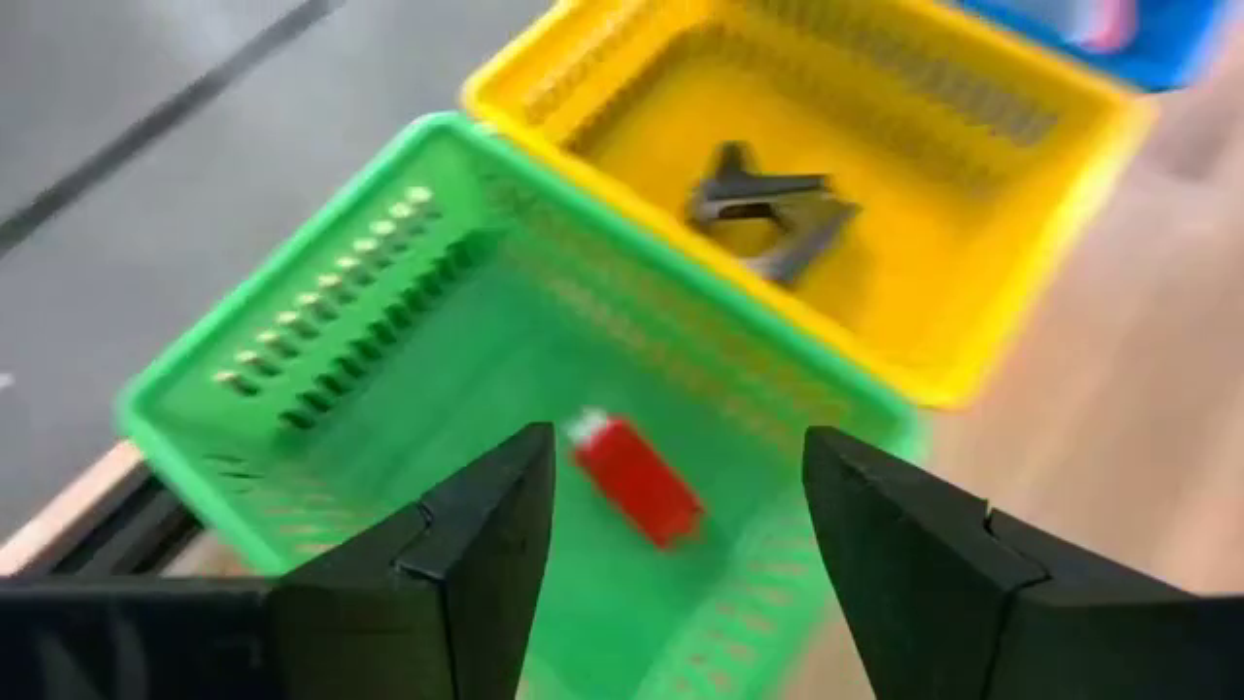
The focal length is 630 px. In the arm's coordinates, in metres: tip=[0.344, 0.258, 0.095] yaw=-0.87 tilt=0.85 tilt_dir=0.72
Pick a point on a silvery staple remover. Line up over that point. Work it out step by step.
Silvery staple remover: at (766, 205)
Spot straight below the gripper: (672, 555)
Offset right in the image ~ 0.034 m
Offset up in the image ~ 0.104 m
Image right, in the arm's axes = (cos(yaw), sin(yaw)) = (cos(-0.87), sin(-0.87)) = (0.645, -0.764)
Image up, in the arm's axes = (-sin(yaw), cos(yaw)) = (0.764, 0.645)
Move = offset right * image right + offset up * image up = 0.034 * (0.645, -0.764) + 0.104 * (0.764, 0.645) = (0.101, 0.041) m
Target = tip + move = (0.344, 0.258) + (0.101, 0.041) = (0.445, 0.299) m
Distance to move = sqrt(0.101**2 + 0.041**2) = 0.109 m
Lined up already (within 0.02 m)? 0.109 >= 0.02, so no
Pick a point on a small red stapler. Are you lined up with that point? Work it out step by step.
Small red stapler: at (632, 477)
Spot straight below the gripper: (672, 555)
Offset right in the image ~ -0.011 m
Offset up in the image ~ 0.018 m
Image right, in the arm's axes = (cos(yaw), sin(yaw)) = (cos(-0.87), sin(-0.87)) = (0.645, -0.764)
Image up, in the arm's axes = (-sin(yaw), cos(yaw)) = (0.764, 0.645)
Move = offset right * image right + offset up * image up = -0.011 * (0.645, -0.764) + 0.018 * (0.764, 0.645) = (0.007, 0.020) m
Target = tip + move = (0.344, 0.258) + (0.007, 0.020) = (0.351, 0.278) m
Distance to move = sqrt(0.007**2 + 0.020**2) = 0.021 m
Lined up (within 0.02 m)? 0.021 >= 0.02, so no
